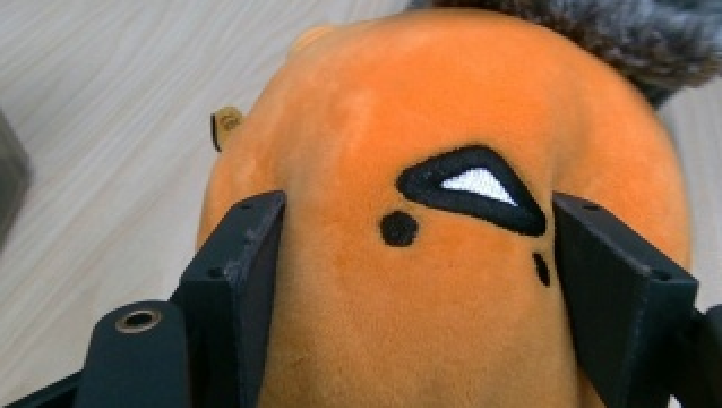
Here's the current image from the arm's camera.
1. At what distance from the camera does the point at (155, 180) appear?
22.7 centimetres.
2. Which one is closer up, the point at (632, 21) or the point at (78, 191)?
The point at (632, 21).
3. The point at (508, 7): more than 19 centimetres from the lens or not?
No.
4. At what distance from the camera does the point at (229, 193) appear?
10.1 centimetres.
